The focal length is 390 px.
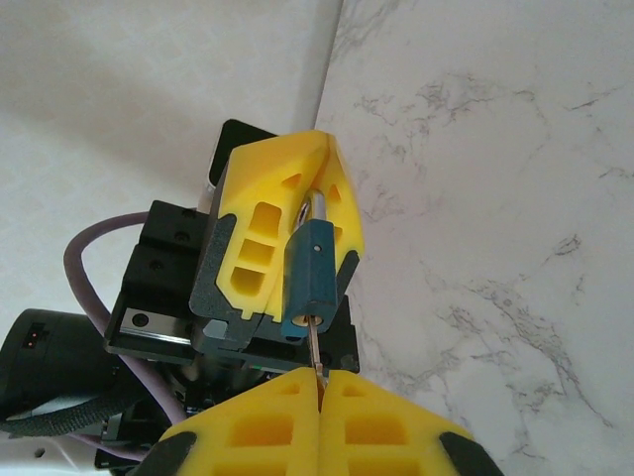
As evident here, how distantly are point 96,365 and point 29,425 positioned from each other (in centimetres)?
3.8

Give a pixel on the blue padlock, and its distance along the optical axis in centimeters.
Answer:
(312, 273), 9.6 centimeters

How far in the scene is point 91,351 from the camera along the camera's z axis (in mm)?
194

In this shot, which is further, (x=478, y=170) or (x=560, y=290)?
(x=478, y=170)

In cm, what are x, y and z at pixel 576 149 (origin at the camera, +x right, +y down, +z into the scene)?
(12.9, -4.6, 19.2)

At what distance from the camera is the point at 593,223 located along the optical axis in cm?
17.7

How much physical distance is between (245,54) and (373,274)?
452mm

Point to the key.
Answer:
(314,347)

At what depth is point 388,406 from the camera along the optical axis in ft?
0.238

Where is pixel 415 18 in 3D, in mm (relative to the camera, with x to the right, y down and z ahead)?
(93, -209, 364)

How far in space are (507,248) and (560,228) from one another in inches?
1.29

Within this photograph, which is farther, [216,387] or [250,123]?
[250,123]

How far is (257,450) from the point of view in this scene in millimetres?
59

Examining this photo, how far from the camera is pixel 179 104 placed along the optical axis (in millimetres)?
602

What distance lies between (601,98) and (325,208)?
16.0cm

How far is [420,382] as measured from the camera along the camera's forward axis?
0.891ft

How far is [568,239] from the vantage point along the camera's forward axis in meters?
0.188

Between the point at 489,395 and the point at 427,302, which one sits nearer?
the point at 489,395

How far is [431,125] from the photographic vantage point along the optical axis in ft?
1.024
